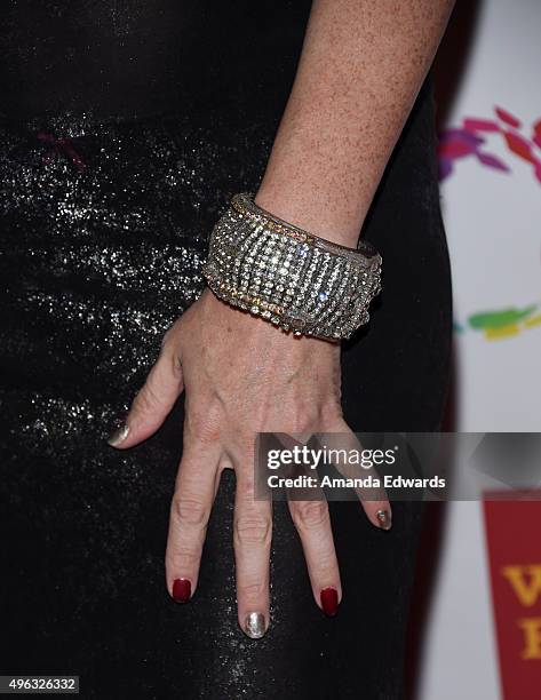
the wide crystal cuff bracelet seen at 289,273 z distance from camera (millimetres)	625
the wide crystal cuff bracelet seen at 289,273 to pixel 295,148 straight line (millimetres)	54
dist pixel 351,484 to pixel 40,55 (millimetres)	242
